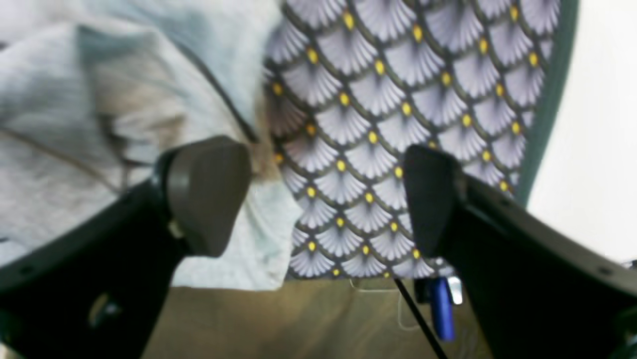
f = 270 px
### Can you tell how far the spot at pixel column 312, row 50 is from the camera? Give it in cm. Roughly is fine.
15 centimetres

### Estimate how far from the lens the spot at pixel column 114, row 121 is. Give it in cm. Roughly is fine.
14 centimetres

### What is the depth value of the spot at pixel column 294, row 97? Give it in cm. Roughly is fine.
15 centimetres

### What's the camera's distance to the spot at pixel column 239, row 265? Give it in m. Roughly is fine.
0.17 metres

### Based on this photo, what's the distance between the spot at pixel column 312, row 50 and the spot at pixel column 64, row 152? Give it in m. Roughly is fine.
0.14 metres

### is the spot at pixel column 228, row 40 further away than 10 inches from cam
no

